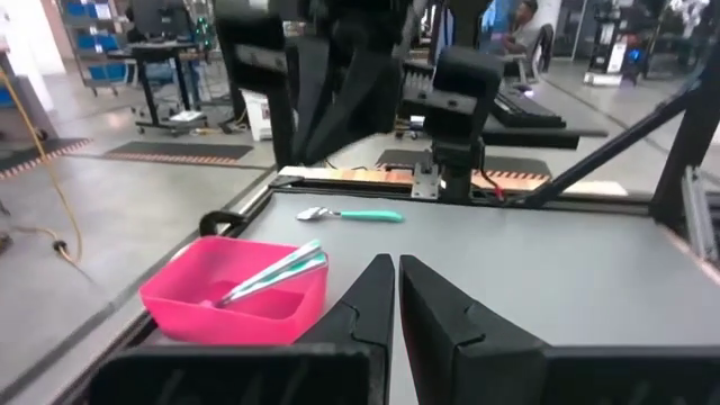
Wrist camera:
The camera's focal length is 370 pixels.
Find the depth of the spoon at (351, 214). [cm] Roughly 66 cm.
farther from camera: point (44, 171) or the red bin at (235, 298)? Point (44, 171).
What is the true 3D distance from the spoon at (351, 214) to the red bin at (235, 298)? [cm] Roughly 28 cm.
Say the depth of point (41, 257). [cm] Roughly 214 cm.
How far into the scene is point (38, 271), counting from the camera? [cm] Roughly 201 cm.
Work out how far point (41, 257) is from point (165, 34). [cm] Roughly 294 cm.
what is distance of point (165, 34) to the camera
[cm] Roughly 404 cm.
